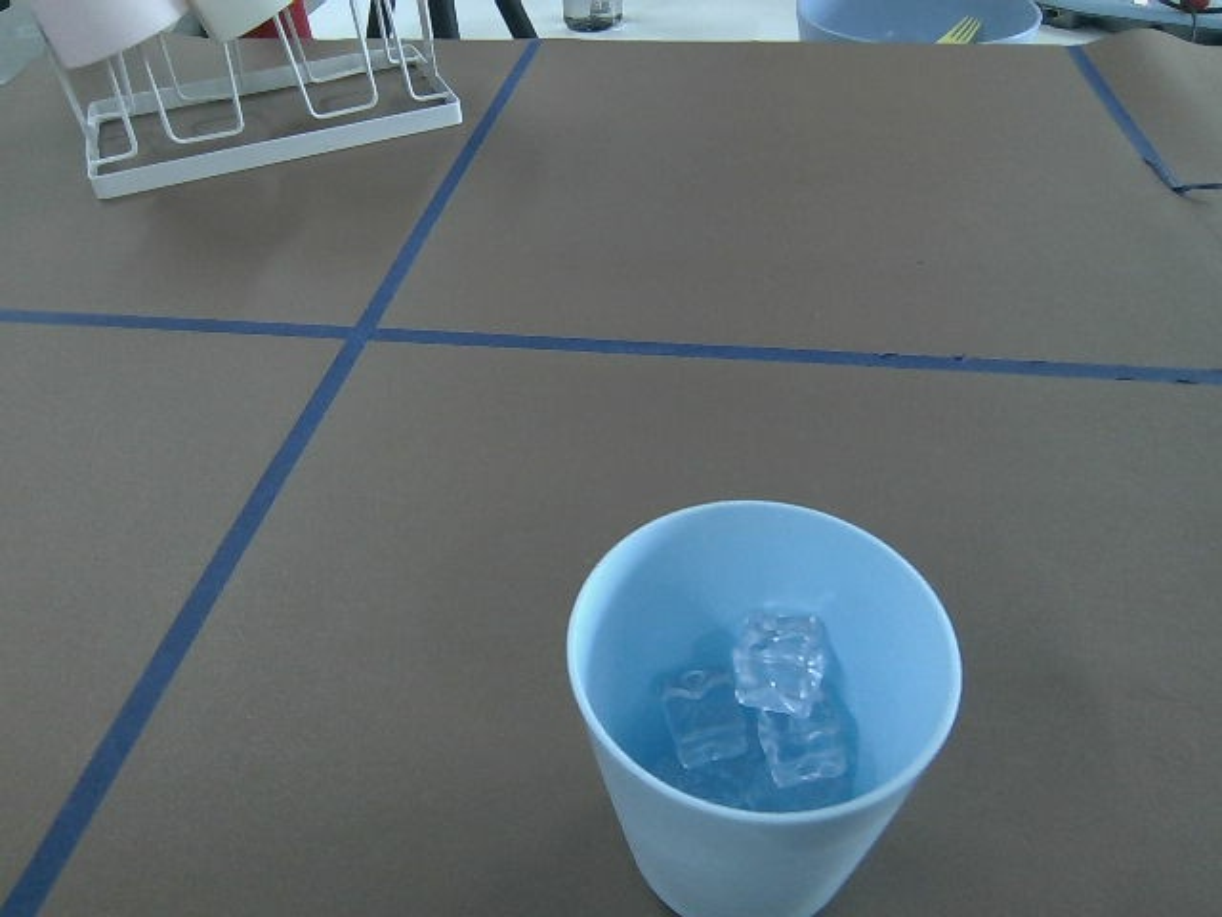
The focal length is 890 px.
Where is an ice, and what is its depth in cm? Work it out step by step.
Location: (783, 654)
Edge pixels: (770, 709), (788, 615)
Size in pixels = sqrt((788 - 770)^2 + (709 - 615)^2) = 96 px
True size: about 2.3 cm
Depth = focal length * true size / size in pixels = 890 * 2.3 / 96 = 21.3 cm
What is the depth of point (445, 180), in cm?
52.6
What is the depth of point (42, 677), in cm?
28.2
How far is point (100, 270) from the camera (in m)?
0.465
